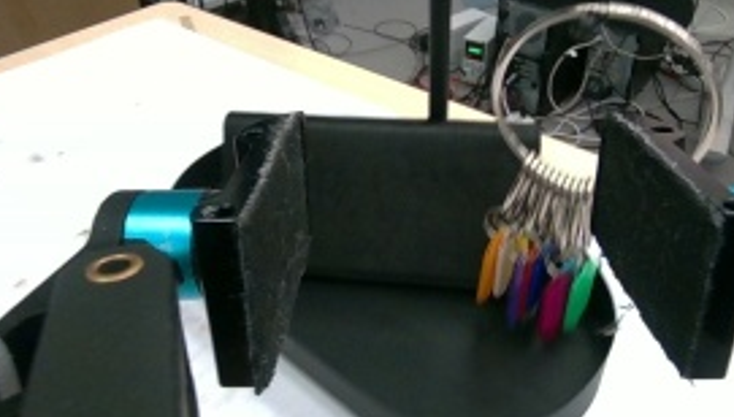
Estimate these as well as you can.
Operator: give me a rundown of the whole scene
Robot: Two black gripper jaws are open in front of a black stand on a white table. A big metal ring with a bunch of colorful tags hangs near the right jaw. Behind the table there's a clutter of cables and electronics on the floor.
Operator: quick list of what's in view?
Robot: gripper jaws, metal ring with colorful tags, black stand, white table, cables and equipment
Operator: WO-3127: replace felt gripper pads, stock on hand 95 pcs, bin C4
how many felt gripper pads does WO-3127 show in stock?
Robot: 95 pcs
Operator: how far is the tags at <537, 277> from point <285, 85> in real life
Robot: ~0.347 m.
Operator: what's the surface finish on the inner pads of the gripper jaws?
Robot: rough, fuzzy black
